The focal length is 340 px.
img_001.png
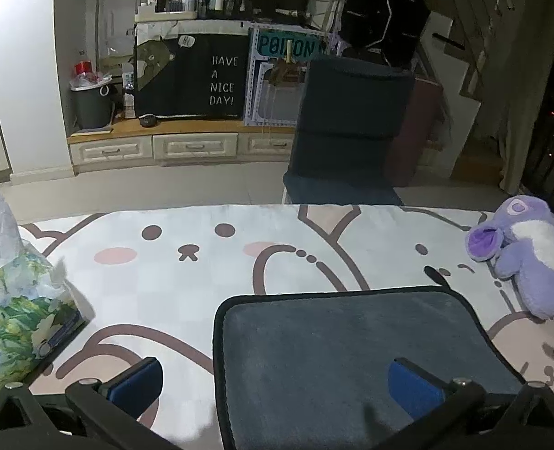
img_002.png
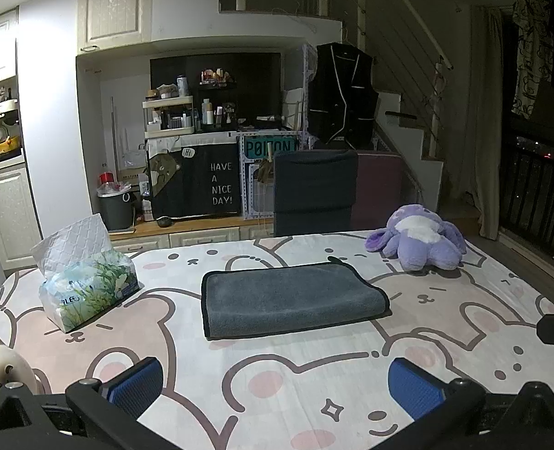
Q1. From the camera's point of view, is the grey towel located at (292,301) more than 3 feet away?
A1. No

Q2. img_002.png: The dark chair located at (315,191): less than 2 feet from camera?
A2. No

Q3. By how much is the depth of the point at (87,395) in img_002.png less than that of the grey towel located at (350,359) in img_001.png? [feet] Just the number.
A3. 0.7

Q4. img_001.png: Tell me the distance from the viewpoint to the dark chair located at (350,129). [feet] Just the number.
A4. 3.6

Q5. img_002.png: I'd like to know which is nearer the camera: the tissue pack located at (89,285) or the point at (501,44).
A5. tissue pack located at (89,285)

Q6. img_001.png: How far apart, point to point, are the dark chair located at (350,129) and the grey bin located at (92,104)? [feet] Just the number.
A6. 4.7

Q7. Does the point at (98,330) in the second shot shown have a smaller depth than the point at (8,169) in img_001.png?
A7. Yes

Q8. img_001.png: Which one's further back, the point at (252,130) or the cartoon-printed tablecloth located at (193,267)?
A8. point at (252,130)

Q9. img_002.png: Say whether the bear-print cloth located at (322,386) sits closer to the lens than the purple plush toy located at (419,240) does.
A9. Yes

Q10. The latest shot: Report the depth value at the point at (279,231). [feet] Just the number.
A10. 5.0

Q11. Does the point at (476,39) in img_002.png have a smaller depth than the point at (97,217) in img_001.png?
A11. No

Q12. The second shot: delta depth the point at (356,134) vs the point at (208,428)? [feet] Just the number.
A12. 6.4

